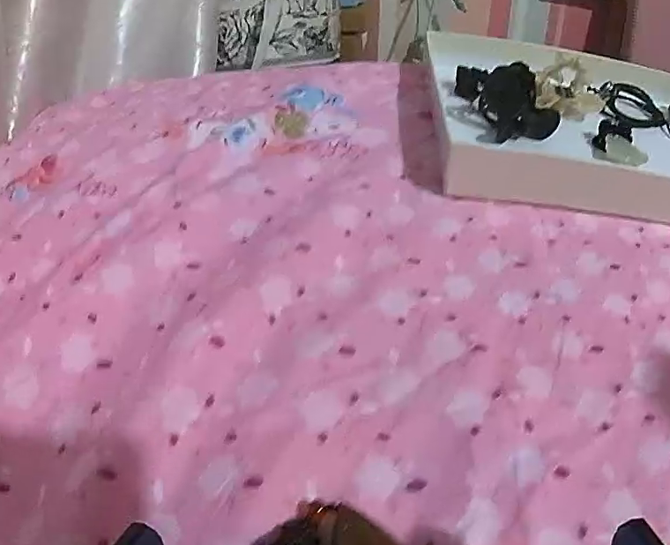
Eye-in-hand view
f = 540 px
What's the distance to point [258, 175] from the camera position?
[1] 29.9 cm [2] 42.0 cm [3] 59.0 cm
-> 1
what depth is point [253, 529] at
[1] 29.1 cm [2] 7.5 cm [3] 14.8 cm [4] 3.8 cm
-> 3
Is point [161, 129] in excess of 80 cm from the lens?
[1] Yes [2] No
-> 2
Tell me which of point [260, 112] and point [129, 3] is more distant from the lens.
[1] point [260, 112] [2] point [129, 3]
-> 2
